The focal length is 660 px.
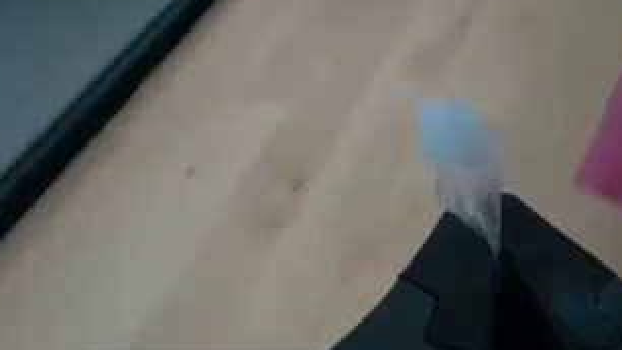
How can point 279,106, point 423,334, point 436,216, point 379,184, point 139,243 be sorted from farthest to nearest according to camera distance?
point 279,106 → point 139,243 → point 379,184 → point 436,216 → point 423,334

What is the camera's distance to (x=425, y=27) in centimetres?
41.5

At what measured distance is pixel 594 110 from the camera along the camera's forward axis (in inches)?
12.70

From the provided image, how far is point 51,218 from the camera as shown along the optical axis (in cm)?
41.1

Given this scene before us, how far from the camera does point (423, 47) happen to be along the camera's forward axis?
402 millimetres

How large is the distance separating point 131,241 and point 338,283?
126mm

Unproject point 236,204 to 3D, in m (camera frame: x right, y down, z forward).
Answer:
(-0.038, 0.015, 0.367)

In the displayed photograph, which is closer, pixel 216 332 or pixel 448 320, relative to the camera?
pixel 448 320

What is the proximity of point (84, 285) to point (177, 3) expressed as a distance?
23.5 centimetres

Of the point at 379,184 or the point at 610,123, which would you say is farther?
the point at 379,184

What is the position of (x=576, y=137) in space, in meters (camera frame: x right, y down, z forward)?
(0.134, -0.018, 0.316)

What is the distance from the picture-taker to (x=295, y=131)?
1.281ft

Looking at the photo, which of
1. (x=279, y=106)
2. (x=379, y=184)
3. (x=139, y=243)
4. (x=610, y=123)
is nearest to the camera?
(x=610, y=123)

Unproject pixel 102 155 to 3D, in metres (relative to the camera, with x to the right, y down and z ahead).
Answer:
(-0.126, -0.013, 0.436)

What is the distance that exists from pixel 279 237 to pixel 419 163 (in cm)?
8.0

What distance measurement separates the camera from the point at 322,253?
32.6 cm

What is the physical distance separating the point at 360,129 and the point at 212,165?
0.089m

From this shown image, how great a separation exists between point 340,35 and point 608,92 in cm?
18.5

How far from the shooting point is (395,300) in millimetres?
70

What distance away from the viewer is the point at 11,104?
2081 mm

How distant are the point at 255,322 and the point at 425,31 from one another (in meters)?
0.210

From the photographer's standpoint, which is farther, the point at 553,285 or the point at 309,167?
the point at 309,167

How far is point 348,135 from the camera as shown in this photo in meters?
0.374
